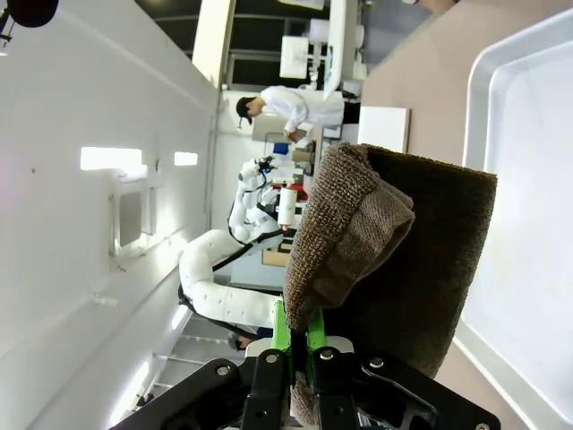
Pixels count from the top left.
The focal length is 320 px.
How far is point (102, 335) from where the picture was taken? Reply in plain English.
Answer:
Looks like 2480 mm.
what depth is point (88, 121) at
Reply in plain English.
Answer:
2181 mm from the camera.
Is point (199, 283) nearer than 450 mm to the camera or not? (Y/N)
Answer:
N
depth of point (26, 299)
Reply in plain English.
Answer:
Maybe 1552 mm.
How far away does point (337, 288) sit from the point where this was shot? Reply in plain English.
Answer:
Point (337, 288) sits about 112 mm away.
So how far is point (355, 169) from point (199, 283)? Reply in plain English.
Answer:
Looks like 1004 mm.
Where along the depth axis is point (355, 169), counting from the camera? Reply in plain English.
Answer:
Around 106 mm.
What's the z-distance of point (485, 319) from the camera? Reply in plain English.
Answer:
It's 324 mm away.
